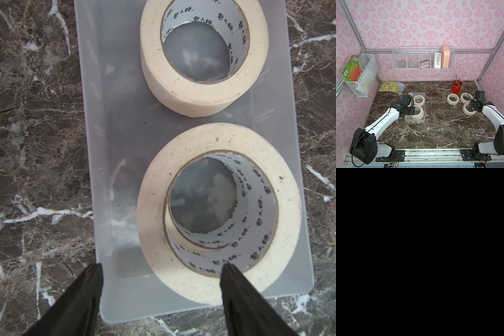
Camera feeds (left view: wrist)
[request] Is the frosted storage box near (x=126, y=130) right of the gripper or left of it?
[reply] Left.
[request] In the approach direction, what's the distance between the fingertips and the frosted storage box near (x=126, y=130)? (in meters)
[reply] The frosted storage box near (x=126, y=130) is 0.131 meters ahead.
